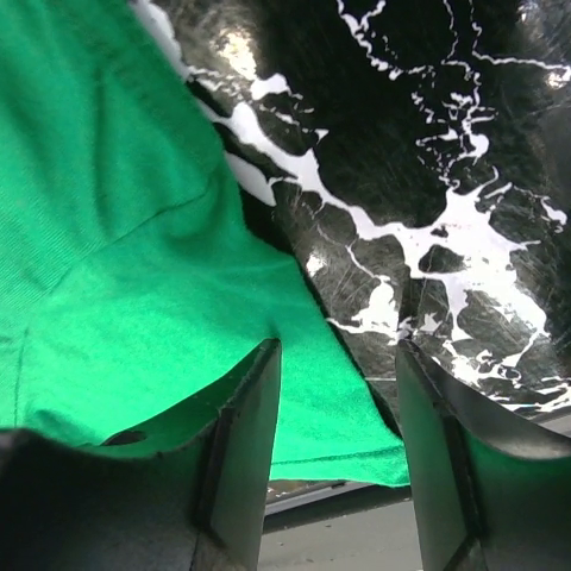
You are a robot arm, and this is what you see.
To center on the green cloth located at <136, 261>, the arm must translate left.
